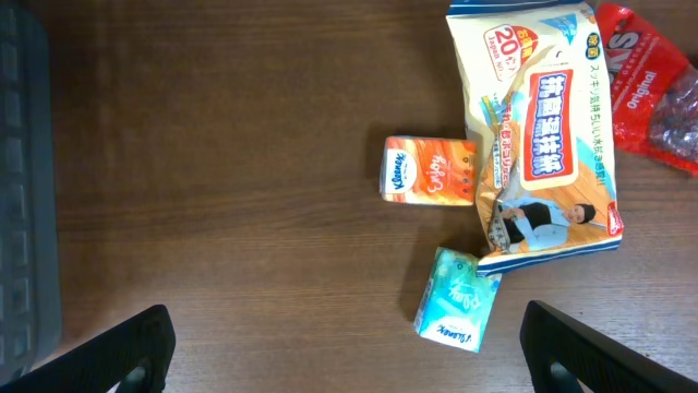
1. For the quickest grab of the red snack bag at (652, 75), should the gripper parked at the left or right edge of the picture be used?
right
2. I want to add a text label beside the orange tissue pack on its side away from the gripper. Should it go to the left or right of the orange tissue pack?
right
